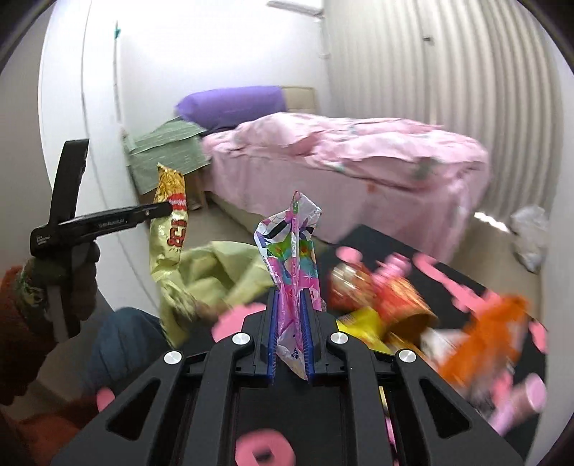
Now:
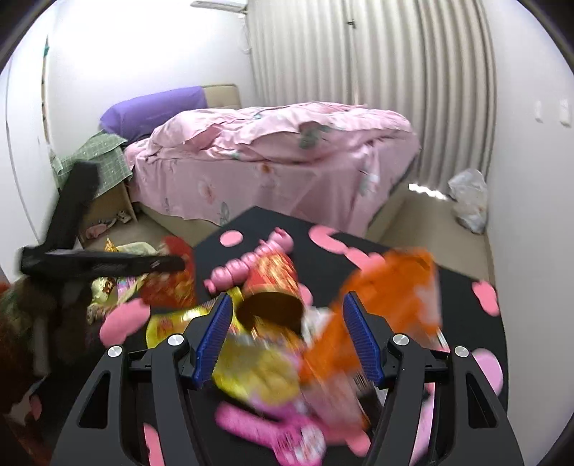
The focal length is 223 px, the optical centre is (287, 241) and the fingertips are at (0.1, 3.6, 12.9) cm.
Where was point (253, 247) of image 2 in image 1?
[373, 268]
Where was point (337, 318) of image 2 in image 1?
[478, 341]
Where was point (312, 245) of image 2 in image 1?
[418, 271]
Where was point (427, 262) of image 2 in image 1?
[522, 304]
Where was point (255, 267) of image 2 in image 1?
[388, 289]
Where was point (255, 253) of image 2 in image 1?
[380, 274]
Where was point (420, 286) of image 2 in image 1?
[513, 323]
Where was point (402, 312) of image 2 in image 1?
[503, 342]
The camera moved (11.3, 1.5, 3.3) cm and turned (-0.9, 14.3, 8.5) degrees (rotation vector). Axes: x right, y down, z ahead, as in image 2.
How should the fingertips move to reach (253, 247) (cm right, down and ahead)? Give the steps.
In image 1: (373, 268)
Lens distortion: too large to triangulate
Depth ≈ 35.8 cm
Right of the camera = (x − centre x) × depth ÷ focal length = (253 − 287) × 35.8 ÷ 223 = -5.5 cm
Down from the camera = (y − centre y) × depth ÷ focal length = (247 − 241) × 35.8 ÷ 223 = 1.0 cm
From the fingertips = (right, down, depth) − fingertips = (-5.5, 1.0, 35.8) − (0.1, 3.6, 12.9) = (-5.6, -2.6, 22.9) cm
Between the fingers? no
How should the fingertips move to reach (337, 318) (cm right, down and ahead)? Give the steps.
In image 1: (478, 341)
Lens distortion: too large to triangulate
Depth ≈ 15.3 cm
Right of the camera ≈ 3.6 cm
Down from the camera ≈ 5.6 cm
From the fingertips = (right, down, depth) − fingertips = (3.6, 5.6, 15.3) − (0.1, 3.6, 12.9) = (3.5, 2.0, 2.4) cm
Between the fingers? no
